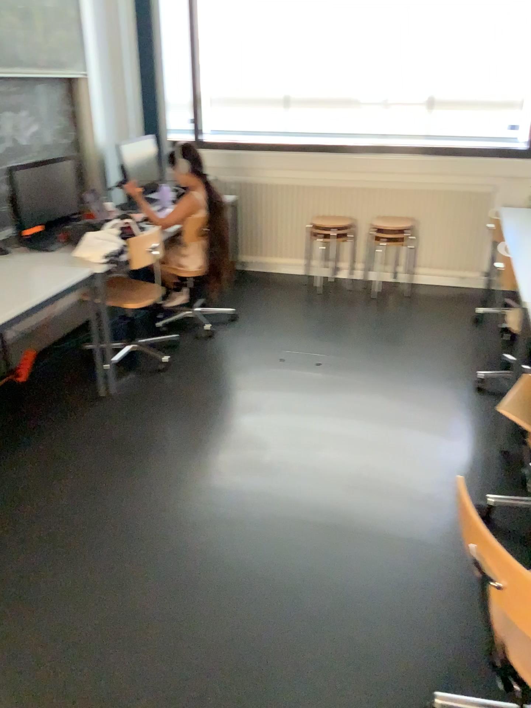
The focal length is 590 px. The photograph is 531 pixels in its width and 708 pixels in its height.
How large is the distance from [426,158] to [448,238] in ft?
2.18

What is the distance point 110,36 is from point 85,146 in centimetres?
78

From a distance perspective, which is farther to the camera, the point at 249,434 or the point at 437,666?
the point at 249,434

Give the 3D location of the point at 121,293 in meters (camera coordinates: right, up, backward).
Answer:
(-0.82, 0.31, -3.38)

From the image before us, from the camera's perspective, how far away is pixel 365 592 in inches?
78.7

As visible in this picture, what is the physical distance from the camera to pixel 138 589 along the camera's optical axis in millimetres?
2006

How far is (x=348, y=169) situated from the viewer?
16.0ft

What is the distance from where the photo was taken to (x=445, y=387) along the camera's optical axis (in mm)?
3357

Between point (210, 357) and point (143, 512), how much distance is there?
1500mm

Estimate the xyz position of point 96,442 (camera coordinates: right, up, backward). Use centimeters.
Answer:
(-81, -46, -284)

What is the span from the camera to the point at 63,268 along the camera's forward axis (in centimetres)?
300

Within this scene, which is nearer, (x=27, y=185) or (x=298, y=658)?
(x=298, y=658)

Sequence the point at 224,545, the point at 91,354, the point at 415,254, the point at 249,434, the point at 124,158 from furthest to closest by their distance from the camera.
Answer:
1. the point at 415,254
2. the point at 124,158
3. the point at 91,354
4. the point at 249,434
5. the point at 224,545

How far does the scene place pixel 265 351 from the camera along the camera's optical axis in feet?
12.5

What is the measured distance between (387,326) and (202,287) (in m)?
1.34

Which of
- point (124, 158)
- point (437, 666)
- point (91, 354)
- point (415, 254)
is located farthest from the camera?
point (415, 254)

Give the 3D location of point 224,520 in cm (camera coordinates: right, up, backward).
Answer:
(-16, -69, -234)

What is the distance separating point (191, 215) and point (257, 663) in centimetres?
270

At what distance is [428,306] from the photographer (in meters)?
4.53

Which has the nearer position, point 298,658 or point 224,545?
point 298,658

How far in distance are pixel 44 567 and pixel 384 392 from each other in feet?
6.44

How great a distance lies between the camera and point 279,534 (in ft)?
7.44

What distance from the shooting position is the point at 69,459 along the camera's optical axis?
8.89 feet
